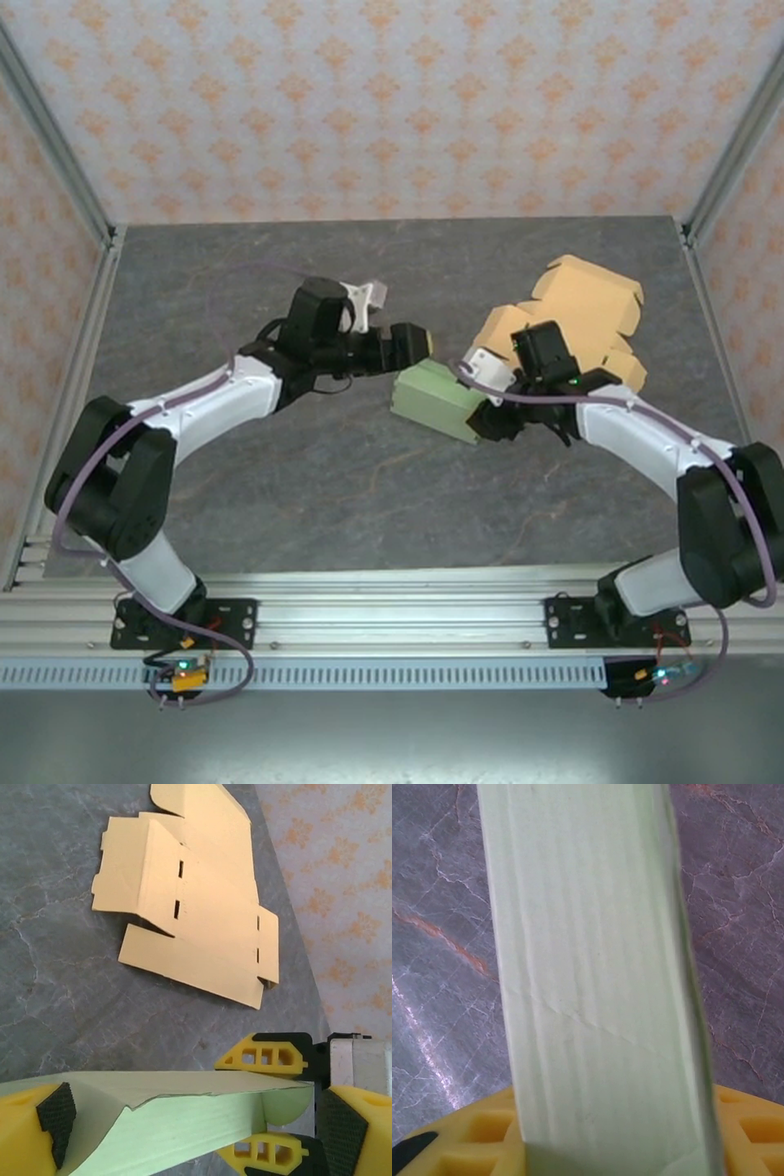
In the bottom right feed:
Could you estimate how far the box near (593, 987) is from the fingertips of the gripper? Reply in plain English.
Around 0.047 meters, I'd say.
